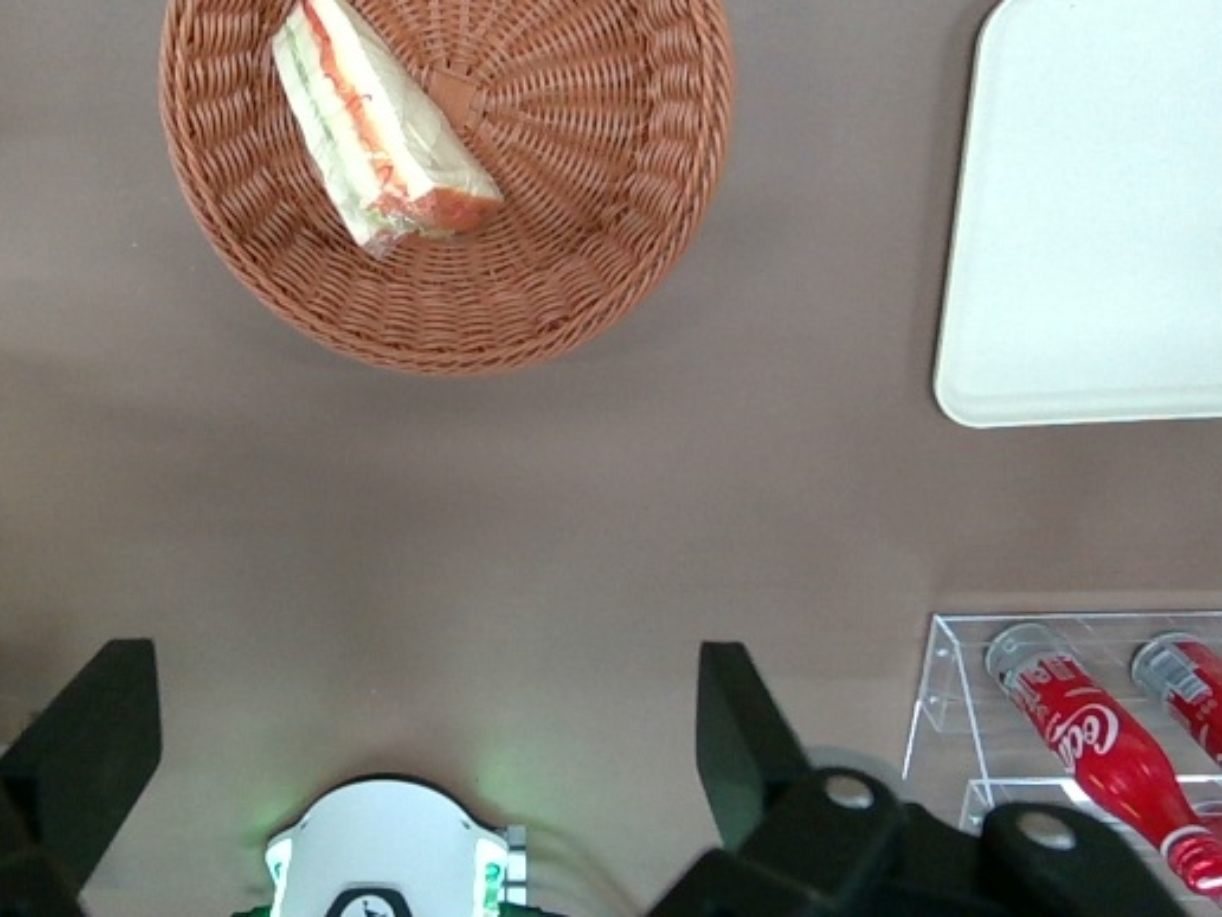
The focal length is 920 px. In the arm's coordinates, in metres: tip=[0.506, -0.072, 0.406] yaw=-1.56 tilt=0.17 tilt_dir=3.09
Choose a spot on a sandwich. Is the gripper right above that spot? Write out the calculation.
Sandwich: pixel (377, 112)
Going straight down, the gripper lands at: (485, 231)
Offset right in the image ≈ -0.047 m
Offset up in the image ≈ 0.073 m
Image right, in the arm's axes = (cos(yaw), sin(yaw)) = (cos(-1.56), sin(-1.56)) = (0.011, -1.000)
Image up, in the arm's axes = (-sin(yaw), cos(yaw)) = (1.000, 0.011)
Move = offset right · image right + offset up · image up = -0.047 · (0.011, -1.000) + 0.073 · (1.000, 0.011) = (0.072, 0.048) m
Target = tip + move = (0.506, -0.072) + (0.072, 0.048) = (0.578, -0.024) m
Distance to move = √(0.072² + 0.048²) = 0.087 m
Lined up (within 0.02 m)? 0.087 ≥ 0.02, so no
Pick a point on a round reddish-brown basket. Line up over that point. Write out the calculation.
Round reddish-brown basket: pixel (616, 183)
Going straight down, the gripper lands at: (485, 231)
Offset right in the image ≈ 0.075 m
Offset up in the image ≈ 0.027 m
Image right, in the arm's axes = (cos(yaw), sin(yaw)) = (cos(-1.56), sin(-1.56)) = (0.011, -1.000)
Image up, in the arm's axes = (-sin(yaw), cos(yaw)) = (1.000, 0.011)
Move = offset right · image right + offset up · image up = 0.075 · (0.011, -1.000) + 0.027 · (1.000, 0.011) = (0.028, -0.075) m
Target = tip + move = (0.506, -0.072) + (0.028, -0.075) = (0.534, -0.147) m
Distance to move = √(0.028² + (-0.075)²) = 0.080 m
Lined up before moving (within 0.02 m)? 0.080 ≥ 0.02, so no
